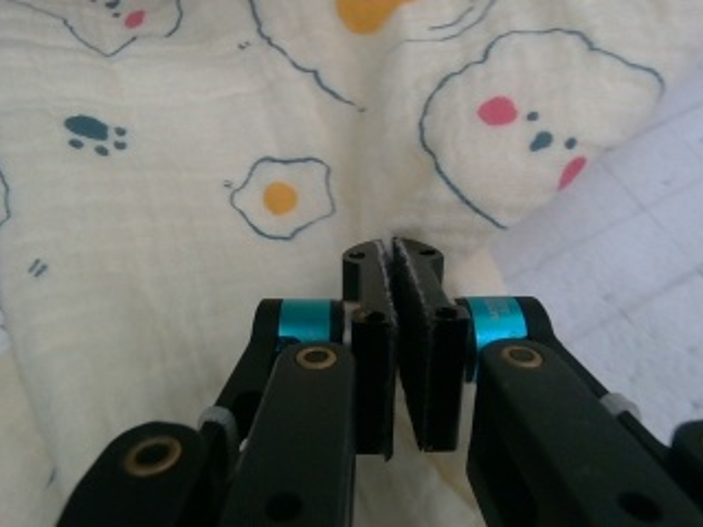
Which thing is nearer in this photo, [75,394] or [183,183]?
[75,394]

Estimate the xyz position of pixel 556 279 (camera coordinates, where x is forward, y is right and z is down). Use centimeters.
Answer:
(12.0, 5.1, 0.4)

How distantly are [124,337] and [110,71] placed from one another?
10.0cm

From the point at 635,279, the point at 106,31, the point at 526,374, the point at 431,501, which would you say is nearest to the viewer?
the point at 526,374

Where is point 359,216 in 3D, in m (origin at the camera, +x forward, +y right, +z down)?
(0.117, 0.002, -0.012)

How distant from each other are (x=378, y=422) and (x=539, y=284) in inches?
2.47

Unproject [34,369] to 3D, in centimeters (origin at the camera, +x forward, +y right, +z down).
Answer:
(10.2, -7.0, 2.3)

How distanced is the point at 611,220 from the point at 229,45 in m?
0.130

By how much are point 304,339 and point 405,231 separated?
1.54 inches

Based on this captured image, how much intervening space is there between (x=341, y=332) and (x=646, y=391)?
76 millimetres

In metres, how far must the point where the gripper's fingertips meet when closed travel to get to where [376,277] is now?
0.026

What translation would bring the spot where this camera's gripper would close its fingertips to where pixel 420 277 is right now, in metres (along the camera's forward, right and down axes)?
(-0.027, 0.007, -0.004)

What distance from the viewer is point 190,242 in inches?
5.07

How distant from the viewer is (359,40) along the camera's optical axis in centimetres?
15.1

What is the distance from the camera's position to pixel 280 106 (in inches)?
5.76

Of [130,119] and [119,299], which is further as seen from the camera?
[130,119]

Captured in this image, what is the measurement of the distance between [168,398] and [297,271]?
0.127ft

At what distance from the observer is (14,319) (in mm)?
97

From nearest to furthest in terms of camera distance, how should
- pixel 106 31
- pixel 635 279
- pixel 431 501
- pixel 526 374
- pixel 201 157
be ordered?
1. pixel 526 374
2. pixel 431 501
3. pixel 635 279
4. pixel 201 157
5. pixel 106 31

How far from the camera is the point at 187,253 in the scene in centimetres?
12.7

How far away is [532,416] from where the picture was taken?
0.186 ft

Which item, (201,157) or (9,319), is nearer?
(9,319)

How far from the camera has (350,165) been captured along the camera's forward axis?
132 mm

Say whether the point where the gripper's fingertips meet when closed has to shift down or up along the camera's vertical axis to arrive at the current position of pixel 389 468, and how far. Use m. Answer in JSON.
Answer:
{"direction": "down", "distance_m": 0.032}

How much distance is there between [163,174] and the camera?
0.138 m

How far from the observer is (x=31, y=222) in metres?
0.107

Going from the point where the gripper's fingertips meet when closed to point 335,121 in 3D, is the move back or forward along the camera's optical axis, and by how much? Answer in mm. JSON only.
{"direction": "forward", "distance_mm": 30}
